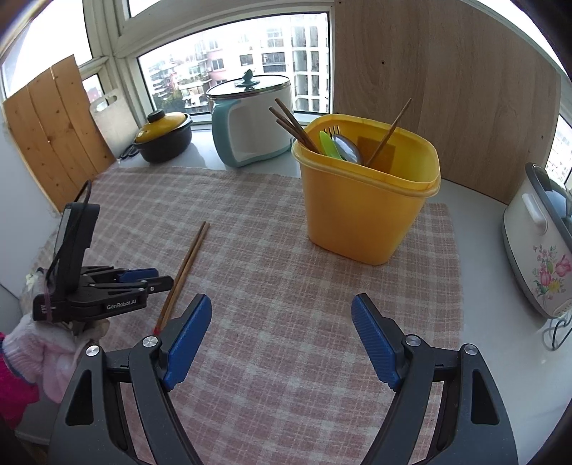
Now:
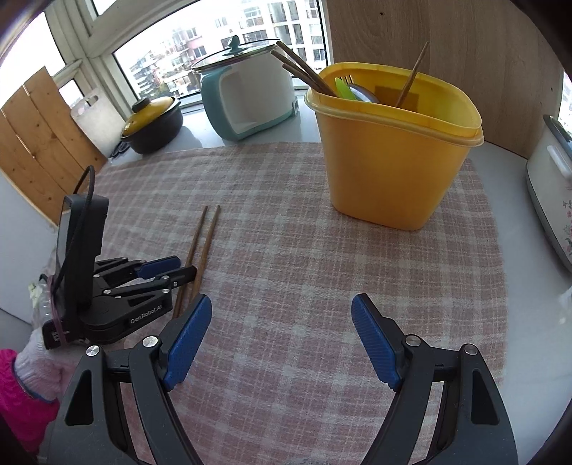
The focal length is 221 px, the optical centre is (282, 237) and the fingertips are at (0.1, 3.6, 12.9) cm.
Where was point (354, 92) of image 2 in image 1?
[338, 142]
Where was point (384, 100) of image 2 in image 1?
[363, 150]
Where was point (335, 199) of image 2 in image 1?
[310, 232]
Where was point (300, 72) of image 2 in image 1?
[290, 127]
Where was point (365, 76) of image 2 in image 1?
[351, 128]
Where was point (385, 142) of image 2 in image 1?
[350, 191]
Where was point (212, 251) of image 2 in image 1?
[202, 261]
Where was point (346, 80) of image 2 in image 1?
[334, 130]
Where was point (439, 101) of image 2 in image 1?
[413, 153]
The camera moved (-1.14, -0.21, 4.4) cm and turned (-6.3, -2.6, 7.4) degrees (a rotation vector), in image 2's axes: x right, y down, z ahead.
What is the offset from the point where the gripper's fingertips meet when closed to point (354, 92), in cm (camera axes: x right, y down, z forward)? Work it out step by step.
Match in image 1: (338, 142)
Lens distortion: too large to triangulate
Depth by eye: about 16.9 cm
Right of the camera: about 7.0 cm
Down from the camera: about -14.0 cm
Offset = (right, down, depth) - fingertips = (7.0, -14.0, 16.9) - (0.1, 3.6, 12.9) = (6.9, -17.6, 4.0) cm
Would the fingertips close on that exact spot? no
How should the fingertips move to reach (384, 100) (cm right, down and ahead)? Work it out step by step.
Match in image 1: (363, 150)
Lens distortion: too large to triangulate
Depth by eye: about 18.5 cm
Right of the camera: about 11.0 cm
Down from the camera: about -14.8 cm
Offset = (right, down, depth) - fingertips = (11.0, -14.8, 18.5) - (0.1, 3.6, 12.9) = (10.9, -18.4, 5.6) cm
Would the fingertips close on that exact spot? no
